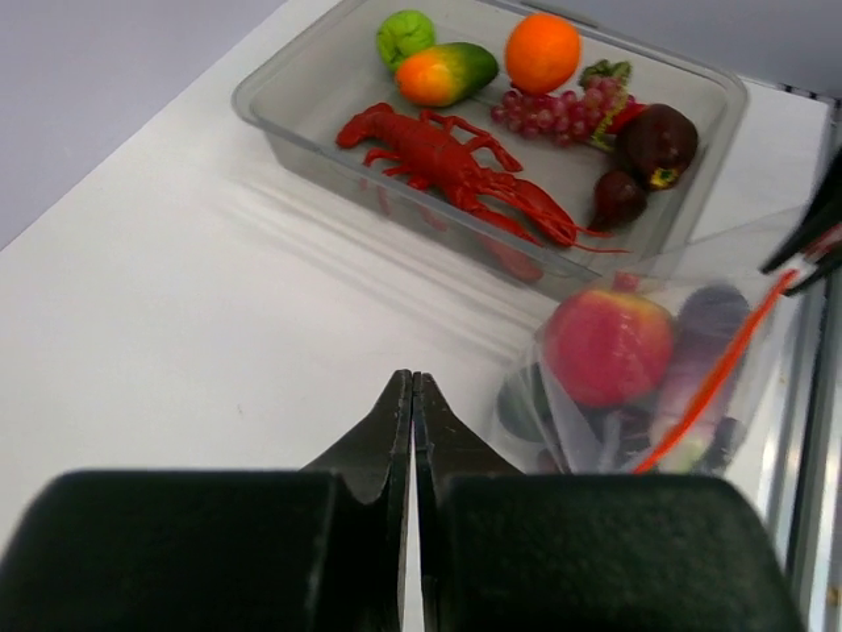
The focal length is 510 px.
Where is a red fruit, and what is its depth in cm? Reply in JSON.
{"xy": [607, 336], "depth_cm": 29.8}
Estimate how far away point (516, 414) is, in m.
0.378
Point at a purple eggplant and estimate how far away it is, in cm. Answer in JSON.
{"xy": [697, 335], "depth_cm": 28.6}
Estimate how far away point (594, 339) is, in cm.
30.1
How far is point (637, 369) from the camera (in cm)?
29.3
